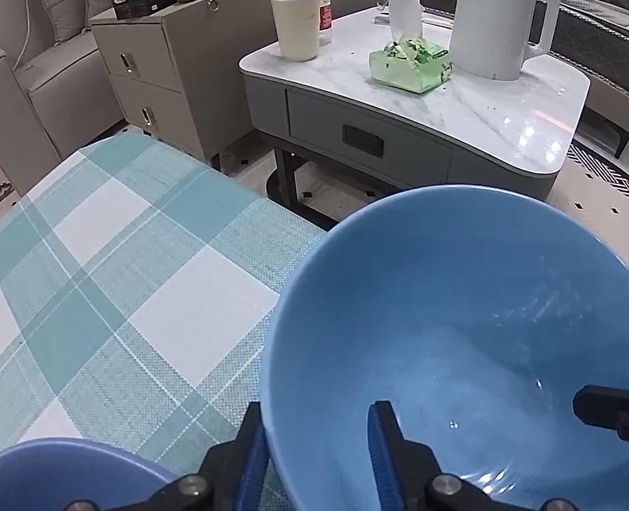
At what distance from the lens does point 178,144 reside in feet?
2.983

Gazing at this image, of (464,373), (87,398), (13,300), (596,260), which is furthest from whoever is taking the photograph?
(13,300)

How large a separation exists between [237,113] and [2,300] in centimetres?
70.1

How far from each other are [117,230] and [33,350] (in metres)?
0.118

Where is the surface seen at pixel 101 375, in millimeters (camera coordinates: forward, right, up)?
(207, -137, -71)

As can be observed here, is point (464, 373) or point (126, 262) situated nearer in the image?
point (464, 373)

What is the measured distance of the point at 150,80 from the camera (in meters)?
0.767

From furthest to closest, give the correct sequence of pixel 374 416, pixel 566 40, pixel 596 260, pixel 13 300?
pixel 566 40 > pixel 13 300 > pixel 596 260 > pixel 374 416

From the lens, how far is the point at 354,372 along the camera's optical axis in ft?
0.518

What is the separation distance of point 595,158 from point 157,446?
57.53 inches

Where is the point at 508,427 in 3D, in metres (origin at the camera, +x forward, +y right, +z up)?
(0.158, 0.098, -0.083)

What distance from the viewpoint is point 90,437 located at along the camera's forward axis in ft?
0.597

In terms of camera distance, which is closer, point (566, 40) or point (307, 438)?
point (307, 438)

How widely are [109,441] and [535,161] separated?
0.554 m

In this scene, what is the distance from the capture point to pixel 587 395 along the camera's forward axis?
0.378 feet

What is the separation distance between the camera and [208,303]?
0.771 feet

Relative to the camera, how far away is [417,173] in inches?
22.33

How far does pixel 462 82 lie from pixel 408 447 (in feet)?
2.168

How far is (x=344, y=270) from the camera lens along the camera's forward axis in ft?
0.502

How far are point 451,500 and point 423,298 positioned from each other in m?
0.120

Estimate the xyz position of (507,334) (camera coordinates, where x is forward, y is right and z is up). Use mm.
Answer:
(173, 98, -38)

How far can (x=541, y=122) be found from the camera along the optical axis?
1.690 ft

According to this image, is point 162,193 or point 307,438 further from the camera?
point 162,193
